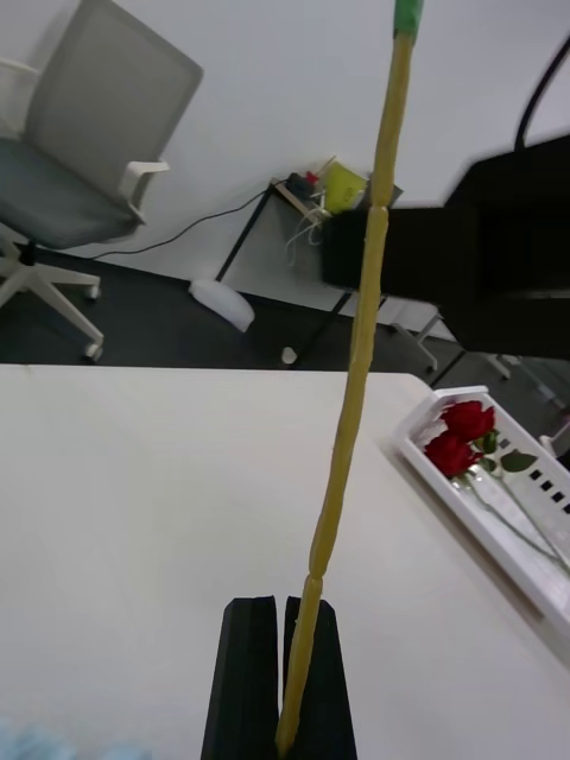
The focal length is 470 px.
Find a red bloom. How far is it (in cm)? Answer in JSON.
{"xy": [445, 453], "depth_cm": 72.9}
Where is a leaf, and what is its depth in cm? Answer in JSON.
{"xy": [515, 460], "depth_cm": 79.4}
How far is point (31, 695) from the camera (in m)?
0.272
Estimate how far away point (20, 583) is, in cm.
31.3
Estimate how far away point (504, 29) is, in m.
2.348
